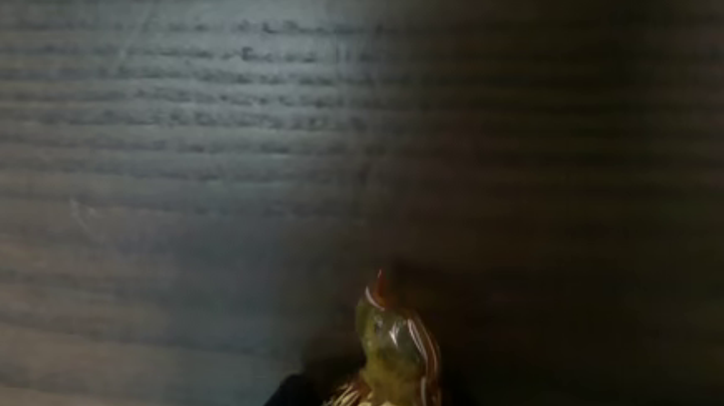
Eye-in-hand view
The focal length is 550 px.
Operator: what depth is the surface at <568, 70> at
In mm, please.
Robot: approx. 82 millimeters
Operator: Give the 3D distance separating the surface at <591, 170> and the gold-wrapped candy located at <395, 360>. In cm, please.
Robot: approx. 4.2 centimeters
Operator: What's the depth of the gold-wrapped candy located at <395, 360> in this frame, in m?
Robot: approx. 0.081 meters
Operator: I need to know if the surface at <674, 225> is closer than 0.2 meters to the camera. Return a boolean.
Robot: true
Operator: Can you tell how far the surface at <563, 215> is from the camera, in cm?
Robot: approx. 8.6 centimeters
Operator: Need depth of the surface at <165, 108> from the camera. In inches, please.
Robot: approx. 3.5 inches
